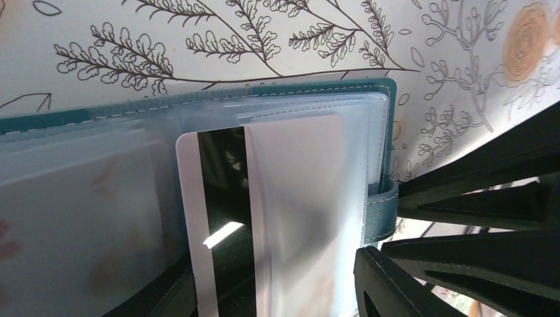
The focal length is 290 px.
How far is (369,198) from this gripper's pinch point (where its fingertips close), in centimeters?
3.9

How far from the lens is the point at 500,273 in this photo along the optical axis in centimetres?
8.2

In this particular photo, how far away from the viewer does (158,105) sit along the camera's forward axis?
7.8cm

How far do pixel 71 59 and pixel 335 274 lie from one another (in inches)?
4.21

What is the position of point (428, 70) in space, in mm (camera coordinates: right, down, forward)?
(63, -37, 121)

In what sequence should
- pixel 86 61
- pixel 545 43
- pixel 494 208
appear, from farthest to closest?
pixel 545 43
pixel 494 208
pixel 86 61

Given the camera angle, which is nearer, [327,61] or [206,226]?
[206,226]

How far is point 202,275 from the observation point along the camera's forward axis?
3.11 inches

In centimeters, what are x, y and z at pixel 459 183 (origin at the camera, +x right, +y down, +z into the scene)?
(6.7, 1.0, 10.7)

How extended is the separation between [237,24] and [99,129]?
0.151ft

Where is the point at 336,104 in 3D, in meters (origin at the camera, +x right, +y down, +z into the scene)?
(0.018, -0.017, 0.092)

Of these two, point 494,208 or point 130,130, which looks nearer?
point 130,130

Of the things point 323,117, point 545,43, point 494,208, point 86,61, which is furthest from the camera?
point 545,43

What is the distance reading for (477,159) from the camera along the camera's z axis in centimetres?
10.3

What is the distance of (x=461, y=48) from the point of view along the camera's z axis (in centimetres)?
12.6

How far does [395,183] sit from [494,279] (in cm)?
4.5

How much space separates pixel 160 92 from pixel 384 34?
8.1cm

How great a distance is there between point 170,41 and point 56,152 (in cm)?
3.8

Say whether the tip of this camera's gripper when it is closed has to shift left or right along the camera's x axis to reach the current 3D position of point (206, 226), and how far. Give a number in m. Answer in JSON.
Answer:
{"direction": "left", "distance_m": 0.022}

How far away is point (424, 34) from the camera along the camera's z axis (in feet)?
0.37

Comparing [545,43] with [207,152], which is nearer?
[207,152]

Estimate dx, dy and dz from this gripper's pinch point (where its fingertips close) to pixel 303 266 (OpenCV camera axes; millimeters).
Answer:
(6, 4, 5)

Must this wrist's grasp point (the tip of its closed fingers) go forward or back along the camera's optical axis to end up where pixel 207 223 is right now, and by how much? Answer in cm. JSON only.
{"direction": "back", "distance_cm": 1.8}

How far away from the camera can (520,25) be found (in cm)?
14.1

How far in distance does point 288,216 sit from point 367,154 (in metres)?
0.04

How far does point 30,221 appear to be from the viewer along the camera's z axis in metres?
0.06

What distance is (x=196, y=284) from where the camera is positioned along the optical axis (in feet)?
0.25
